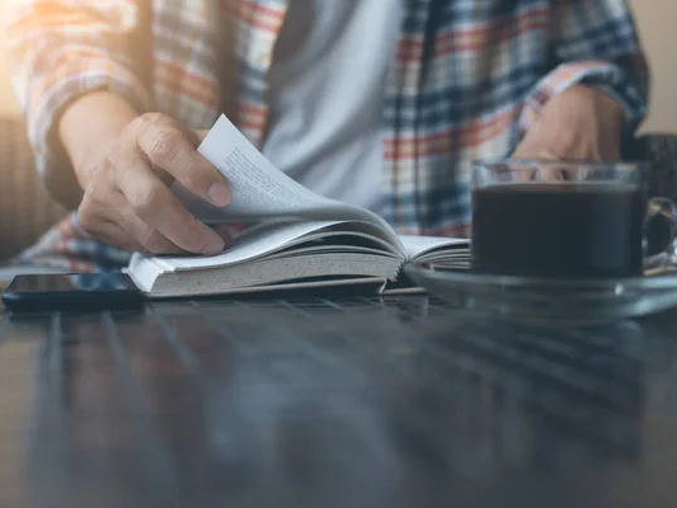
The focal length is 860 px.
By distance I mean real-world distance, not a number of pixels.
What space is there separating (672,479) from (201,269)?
0.43m

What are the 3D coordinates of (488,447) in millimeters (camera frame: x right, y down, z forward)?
(47, 60, 266)

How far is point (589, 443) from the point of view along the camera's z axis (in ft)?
0.89

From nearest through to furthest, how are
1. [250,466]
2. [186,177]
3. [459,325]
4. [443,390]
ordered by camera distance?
[250,466]
[443,390]
[459,325]
[186,177]

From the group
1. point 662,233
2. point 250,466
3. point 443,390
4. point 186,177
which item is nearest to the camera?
point 250,466

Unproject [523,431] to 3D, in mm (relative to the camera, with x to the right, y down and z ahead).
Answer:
(62, 59, 285)

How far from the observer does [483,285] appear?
468mm

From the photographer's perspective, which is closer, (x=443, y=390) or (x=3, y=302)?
(x=443, y=390)

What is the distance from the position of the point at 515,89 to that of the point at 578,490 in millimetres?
1008

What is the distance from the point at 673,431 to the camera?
0.29m

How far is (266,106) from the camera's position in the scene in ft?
3.63

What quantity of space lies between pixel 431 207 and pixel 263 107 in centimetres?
27

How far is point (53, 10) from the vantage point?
107 centimetres

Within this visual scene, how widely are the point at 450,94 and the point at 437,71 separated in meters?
0.04

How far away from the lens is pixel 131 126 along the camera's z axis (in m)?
0.77

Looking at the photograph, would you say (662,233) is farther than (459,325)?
Yes

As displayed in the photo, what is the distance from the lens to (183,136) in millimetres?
711

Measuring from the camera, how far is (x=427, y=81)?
117cm

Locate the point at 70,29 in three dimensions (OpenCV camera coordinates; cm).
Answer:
(-33, -28, 105)

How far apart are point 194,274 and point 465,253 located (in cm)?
22

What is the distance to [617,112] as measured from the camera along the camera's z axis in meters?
1.09

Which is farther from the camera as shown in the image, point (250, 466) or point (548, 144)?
point (548, 144)

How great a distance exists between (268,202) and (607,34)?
0.68 metres
